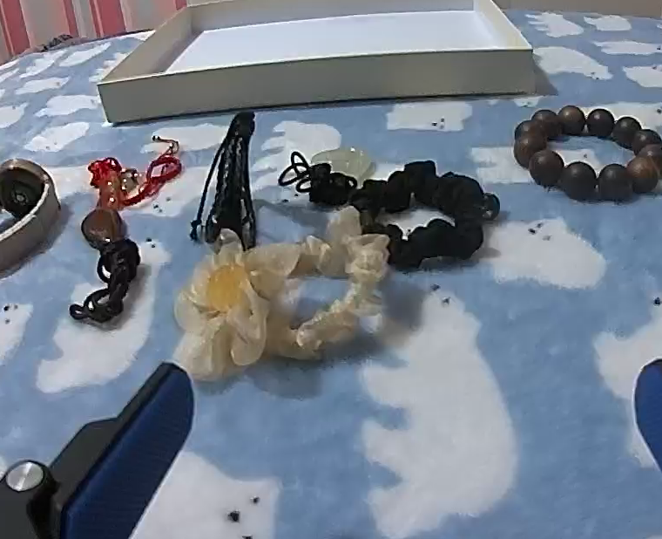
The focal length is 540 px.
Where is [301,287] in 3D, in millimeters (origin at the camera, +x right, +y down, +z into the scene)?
(-12, 8, 227)

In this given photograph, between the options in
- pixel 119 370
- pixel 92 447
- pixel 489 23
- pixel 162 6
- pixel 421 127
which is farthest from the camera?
pixel 162 6

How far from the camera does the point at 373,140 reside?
0.324 metres

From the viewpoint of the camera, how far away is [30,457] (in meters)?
0.171

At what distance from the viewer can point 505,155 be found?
294 millimetres

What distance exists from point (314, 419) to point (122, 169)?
0.759 ft

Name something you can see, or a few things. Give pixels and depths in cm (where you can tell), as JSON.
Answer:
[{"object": "cream flower scrunchie", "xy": [269, 291], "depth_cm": 19.7}, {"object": "black scrunchie", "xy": [431, 214]}, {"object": "wooden bead bracelet", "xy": [591, 152]}]

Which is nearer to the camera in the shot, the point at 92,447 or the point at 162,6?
the point at 92,447

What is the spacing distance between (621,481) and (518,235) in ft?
0.421

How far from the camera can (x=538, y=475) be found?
0.149m

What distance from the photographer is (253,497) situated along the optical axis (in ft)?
0.518

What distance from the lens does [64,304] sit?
0.236 meters

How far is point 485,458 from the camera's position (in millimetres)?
158

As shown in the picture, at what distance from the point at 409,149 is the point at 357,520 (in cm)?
22.2

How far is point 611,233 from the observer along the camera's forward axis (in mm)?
229

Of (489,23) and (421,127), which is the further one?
(489,23)

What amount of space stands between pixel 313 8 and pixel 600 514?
0.552m

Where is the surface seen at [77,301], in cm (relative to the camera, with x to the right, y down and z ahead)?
(-12.2, 1.8, 23.8)
